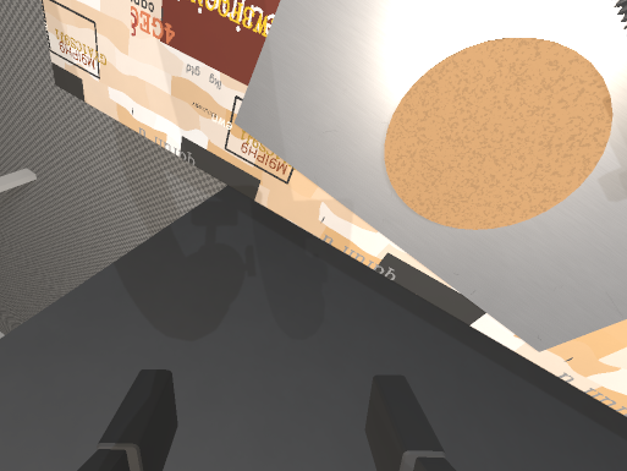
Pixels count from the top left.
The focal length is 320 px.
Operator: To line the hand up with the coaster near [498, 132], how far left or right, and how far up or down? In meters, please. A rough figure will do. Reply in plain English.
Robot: 0.12 meters right and 0.08 meters up, roughly.
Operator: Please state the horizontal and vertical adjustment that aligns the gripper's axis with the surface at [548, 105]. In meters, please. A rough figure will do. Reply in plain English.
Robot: Move the gripper 0.14 meters right and 0.09 meters up.
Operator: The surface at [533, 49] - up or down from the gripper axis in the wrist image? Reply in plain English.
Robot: Move up in the image.
